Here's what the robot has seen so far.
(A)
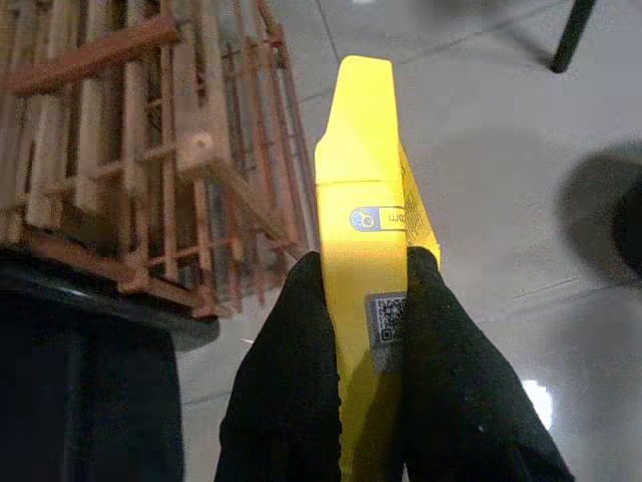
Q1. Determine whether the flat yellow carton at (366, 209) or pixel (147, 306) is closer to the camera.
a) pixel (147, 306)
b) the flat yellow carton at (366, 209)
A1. b

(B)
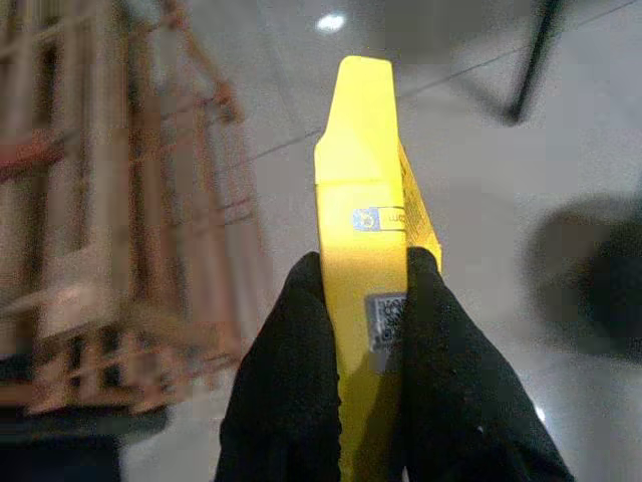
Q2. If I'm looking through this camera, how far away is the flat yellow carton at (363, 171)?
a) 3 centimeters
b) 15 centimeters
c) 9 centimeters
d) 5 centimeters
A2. c

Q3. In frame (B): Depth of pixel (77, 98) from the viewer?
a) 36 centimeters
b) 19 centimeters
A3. a

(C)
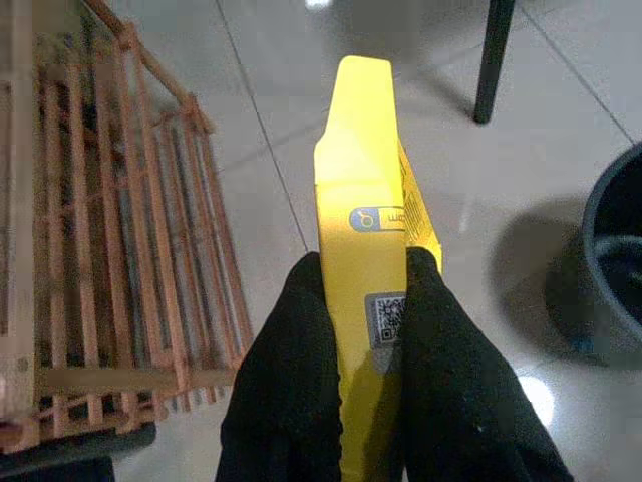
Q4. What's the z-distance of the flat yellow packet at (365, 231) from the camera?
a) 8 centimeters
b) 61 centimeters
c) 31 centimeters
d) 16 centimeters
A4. a

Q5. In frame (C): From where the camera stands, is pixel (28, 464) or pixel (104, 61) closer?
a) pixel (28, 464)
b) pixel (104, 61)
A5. a

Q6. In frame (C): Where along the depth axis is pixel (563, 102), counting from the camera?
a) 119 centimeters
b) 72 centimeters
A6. b

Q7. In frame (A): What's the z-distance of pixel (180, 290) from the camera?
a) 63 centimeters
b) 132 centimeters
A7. a

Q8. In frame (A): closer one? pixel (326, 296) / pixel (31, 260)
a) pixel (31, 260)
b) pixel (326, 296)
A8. b

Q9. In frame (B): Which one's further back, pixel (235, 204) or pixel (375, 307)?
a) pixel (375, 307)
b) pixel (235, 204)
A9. b

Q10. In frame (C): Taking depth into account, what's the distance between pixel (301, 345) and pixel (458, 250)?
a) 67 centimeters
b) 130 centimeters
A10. a

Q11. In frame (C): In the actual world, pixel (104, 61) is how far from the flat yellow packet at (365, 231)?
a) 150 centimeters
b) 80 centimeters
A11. b

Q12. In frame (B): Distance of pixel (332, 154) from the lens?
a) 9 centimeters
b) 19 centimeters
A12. a

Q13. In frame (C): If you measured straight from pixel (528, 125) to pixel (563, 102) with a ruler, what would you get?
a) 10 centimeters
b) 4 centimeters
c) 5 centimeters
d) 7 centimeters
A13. d

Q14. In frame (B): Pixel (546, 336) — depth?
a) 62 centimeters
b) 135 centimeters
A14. a

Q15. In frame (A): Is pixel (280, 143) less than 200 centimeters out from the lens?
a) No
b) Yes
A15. b

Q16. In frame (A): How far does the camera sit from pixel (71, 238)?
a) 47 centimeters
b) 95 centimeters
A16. a

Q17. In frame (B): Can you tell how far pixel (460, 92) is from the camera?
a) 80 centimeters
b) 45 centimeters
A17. a

